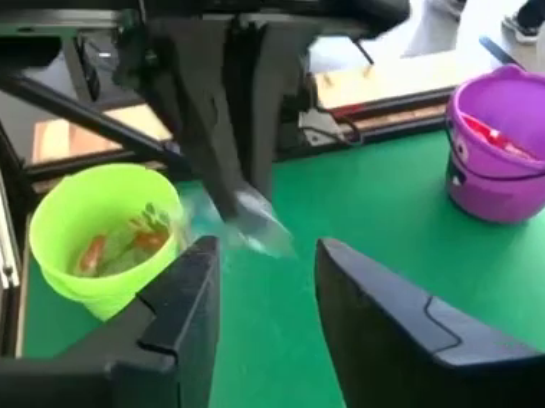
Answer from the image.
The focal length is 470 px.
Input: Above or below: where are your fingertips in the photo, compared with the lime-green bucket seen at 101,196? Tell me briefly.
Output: In the photo, the fingertips are below the lime-green bucket seen at 101,196.
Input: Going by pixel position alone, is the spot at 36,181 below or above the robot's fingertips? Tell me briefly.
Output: The spot at 36,181 appears above the robot's fingertips in the image.
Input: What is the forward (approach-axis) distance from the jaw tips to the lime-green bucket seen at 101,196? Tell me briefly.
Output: Something like 38.0cm.
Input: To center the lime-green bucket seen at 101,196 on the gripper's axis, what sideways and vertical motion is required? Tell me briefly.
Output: The gripper should go 15.8cm to the left and 13.6cm down.
